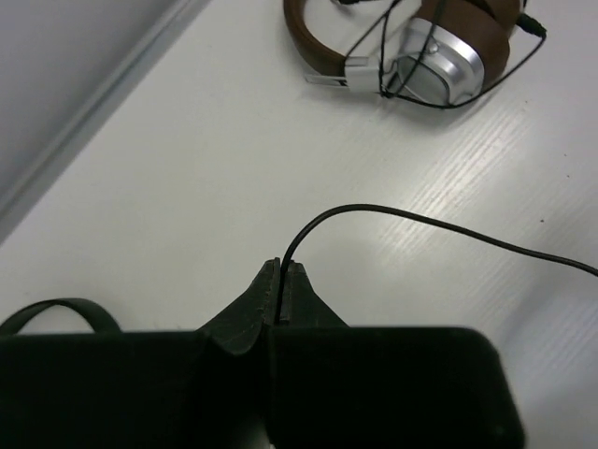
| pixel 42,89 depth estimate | 342 millimetres |
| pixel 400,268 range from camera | 293 millimetres |
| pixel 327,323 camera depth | 83 millimetres |
